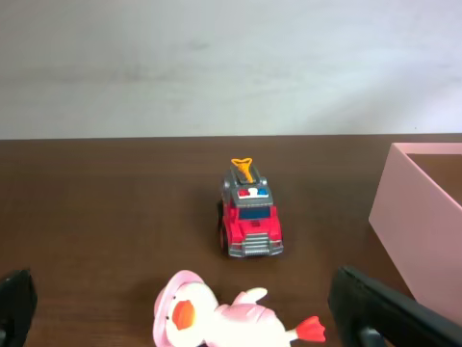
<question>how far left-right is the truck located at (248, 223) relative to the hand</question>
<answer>2.6 inches to the right.</answer>
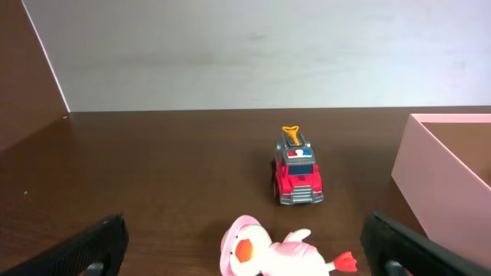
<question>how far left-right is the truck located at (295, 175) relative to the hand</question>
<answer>2.6 inches to the right.</answer>
